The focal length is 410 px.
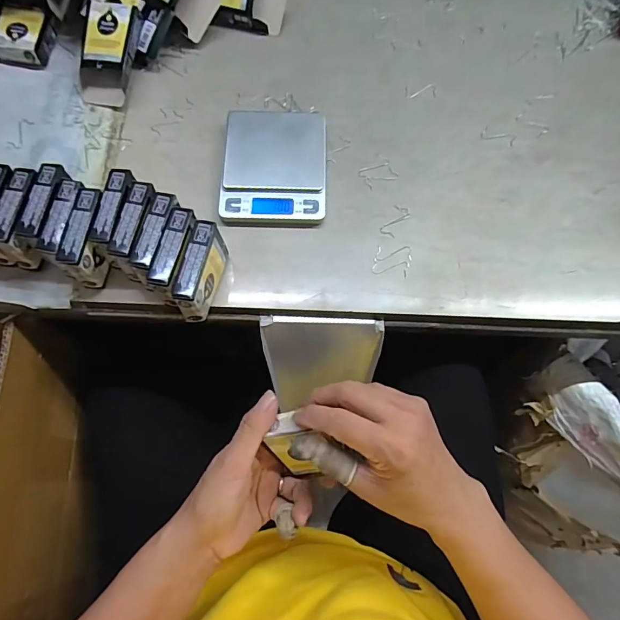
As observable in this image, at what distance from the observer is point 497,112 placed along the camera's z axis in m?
0.473

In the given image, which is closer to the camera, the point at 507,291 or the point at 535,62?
the point at 507,291

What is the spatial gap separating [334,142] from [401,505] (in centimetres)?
36.2

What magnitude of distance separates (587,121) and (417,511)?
456mm

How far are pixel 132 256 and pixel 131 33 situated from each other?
0.283 m

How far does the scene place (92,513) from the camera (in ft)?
1.699

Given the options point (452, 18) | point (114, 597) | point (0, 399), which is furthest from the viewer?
point (452, 18)

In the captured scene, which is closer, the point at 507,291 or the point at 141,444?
the point at 507,291

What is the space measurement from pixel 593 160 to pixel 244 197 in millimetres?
372

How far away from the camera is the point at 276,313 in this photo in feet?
1.303

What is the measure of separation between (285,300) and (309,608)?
25.4 centimetres

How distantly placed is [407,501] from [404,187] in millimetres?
306

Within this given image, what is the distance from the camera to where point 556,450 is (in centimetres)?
52.4

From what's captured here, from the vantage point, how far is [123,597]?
277 mm

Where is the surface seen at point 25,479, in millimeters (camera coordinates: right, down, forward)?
(-294, 175, 412)

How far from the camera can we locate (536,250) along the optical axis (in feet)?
1.382

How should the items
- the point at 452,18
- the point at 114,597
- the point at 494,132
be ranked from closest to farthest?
the point at 114,597 → the point at 494,132 → the point at 452,18

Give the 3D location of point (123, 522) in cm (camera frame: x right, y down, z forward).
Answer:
(-24.7, 28.2, 52.9)

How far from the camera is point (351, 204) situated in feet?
1.407

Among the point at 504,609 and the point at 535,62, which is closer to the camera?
the point at 504,609

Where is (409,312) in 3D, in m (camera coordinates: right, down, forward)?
(0.094, 0.004, 0.397)

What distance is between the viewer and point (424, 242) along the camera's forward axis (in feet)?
1.364

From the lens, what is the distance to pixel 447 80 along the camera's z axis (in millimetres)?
487
